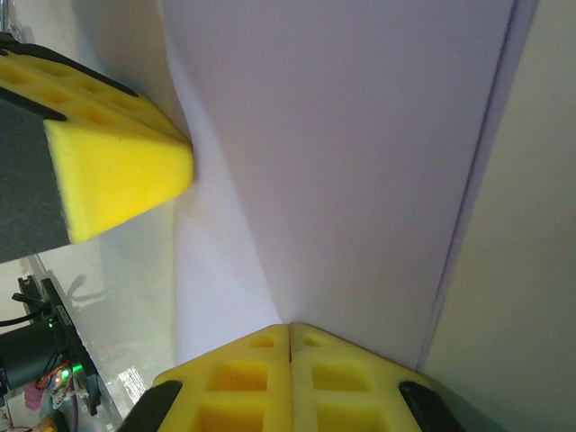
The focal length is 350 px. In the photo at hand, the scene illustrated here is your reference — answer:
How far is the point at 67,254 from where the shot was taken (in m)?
0.331

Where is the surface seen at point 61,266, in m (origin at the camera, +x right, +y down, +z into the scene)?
(-0.244, 0.055, 0.381)

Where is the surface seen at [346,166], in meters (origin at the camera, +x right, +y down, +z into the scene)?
(0.012, -0.010, 0.071)

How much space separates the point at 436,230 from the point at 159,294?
0.141 m

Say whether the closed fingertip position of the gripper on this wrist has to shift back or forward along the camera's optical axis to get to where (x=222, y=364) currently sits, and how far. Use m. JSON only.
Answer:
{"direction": "back", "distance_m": 0.023}

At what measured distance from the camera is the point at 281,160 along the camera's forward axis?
8.5 centimetres

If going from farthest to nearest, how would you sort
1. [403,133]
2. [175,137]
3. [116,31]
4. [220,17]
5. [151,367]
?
[151,367] → [116,31] → [175,137] → [220,17] → [403,133]

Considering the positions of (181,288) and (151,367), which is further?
(151,367)

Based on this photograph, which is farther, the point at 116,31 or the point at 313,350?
the point at 116,31

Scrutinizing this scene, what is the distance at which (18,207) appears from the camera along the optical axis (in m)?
0.092

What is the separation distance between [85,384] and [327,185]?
0.415 metres

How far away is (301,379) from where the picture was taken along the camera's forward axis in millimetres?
65

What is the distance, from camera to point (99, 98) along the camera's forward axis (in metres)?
0.112

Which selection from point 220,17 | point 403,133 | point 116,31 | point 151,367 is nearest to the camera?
point 403,133

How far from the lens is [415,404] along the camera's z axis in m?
0.057

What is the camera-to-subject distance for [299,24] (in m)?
0.073

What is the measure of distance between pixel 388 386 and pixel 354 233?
0.095ft

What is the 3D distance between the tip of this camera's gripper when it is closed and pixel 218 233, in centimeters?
4.1

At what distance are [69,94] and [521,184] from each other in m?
0.114

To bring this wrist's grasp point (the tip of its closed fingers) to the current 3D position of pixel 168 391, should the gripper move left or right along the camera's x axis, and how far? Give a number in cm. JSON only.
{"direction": "left", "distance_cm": 2.2}

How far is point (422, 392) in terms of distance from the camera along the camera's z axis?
0.198 feet

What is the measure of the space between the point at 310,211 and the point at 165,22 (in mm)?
81

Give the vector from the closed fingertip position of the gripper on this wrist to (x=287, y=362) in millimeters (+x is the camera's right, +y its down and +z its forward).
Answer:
(-1, -4, -23)

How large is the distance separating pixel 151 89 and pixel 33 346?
0.393 m

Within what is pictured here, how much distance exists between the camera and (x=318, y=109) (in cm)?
7.3

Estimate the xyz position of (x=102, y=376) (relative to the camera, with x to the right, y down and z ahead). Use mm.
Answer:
(-176, 154, 335)

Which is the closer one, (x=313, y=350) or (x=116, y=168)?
(x=313, y=350)
